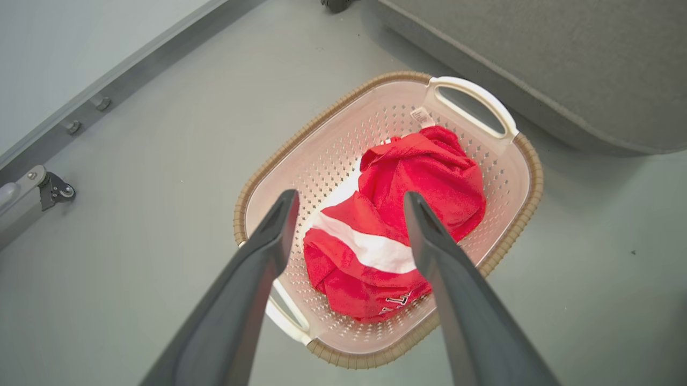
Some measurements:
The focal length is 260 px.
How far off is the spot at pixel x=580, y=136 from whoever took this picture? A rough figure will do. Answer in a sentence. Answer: I'd estimate 319 millimetres.
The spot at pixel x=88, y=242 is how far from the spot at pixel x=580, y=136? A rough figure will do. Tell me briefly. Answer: Around 823 millimetres, point to point.
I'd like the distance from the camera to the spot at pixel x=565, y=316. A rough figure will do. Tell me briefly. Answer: 325 millimetres, roughly.
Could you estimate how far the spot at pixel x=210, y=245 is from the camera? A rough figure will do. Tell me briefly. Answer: 442 millimetres.
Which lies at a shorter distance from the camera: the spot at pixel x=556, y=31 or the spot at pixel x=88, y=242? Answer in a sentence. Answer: That would be the spot at pixel x=556, y=31.
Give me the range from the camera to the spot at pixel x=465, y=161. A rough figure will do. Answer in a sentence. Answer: Its depth is about 307 millimetres.
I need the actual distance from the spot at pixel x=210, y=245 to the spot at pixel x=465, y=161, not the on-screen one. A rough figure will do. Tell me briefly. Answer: About 414 millimetres.
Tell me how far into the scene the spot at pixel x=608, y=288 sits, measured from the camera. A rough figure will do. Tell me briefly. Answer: Maybe 327 millimetres.
